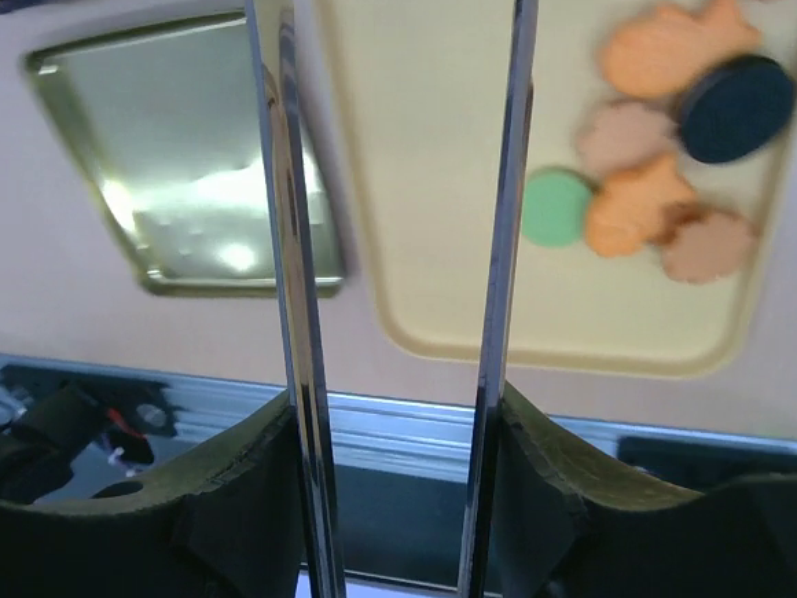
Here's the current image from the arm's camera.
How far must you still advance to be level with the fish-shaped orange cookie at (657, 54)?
15.3 cm

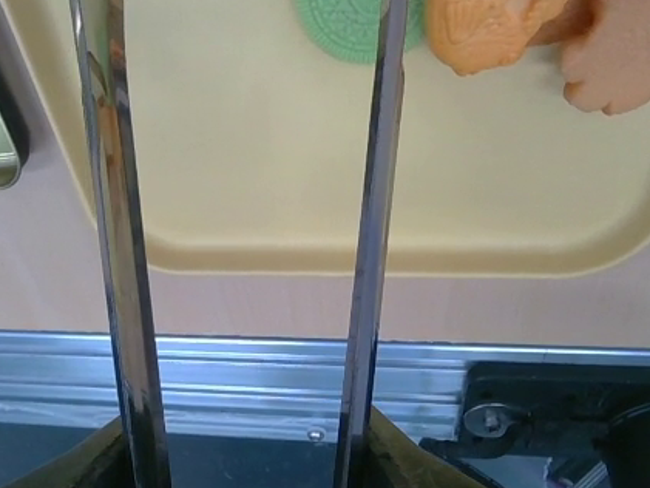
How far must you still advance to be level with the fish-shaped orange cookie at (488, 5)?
8.8 cm

